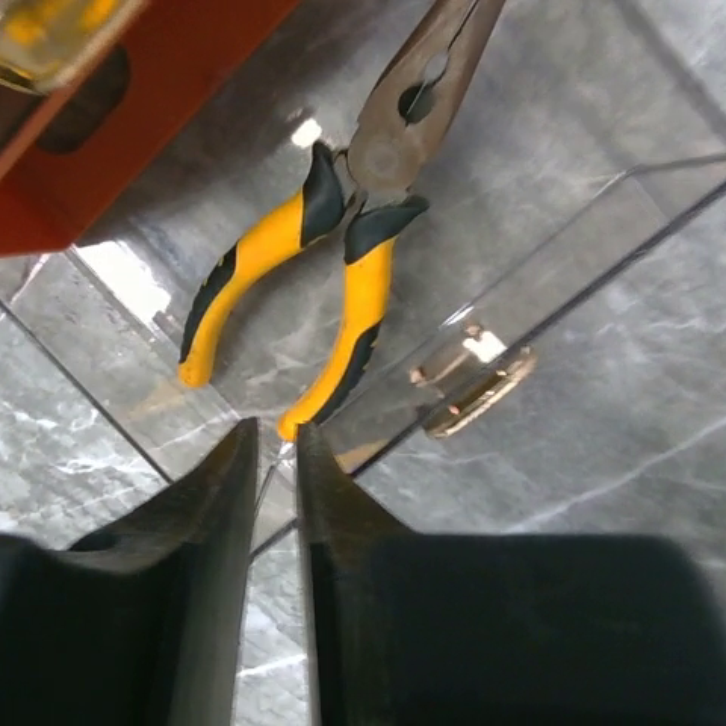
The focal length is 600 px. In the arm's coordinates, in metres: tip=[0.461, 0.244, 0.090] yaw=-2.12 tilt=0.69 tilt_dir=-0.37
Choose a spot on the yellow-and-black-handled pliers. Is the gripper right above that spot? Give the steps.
Yellow-and-black-handled pliers: at (410, 109)
Spot straight below the gripper: (304, 384)
Offset right in the image ~ 0.031 m
Offset up in the image ~ 0.079 m
Image right, in the arm's axes = (cos(yaw), sin(yaw)) = (cos(-2.12), sin(-2.12)) = (-0.522, -0.853)
Image up, in the arm's axes = (-sin(yaw), cos(yaw)) = (0.853, -0.522)
Move = offset right * image right + offset up * image up = 0.031 * (-0.522, -0.853) + 0.079 * (0.853, -0.522) = (0.051, -0.068) m
Goal = tip + move = (0.461, 0.244) + (0.051, -0.068) = (0.512, 0.176) m
Distance to move = sqrt(0.051**2 + (-0.068)**2) = 0.085 m
Lined up (within 0.02 m)? 0.085 >= 0.02, so no
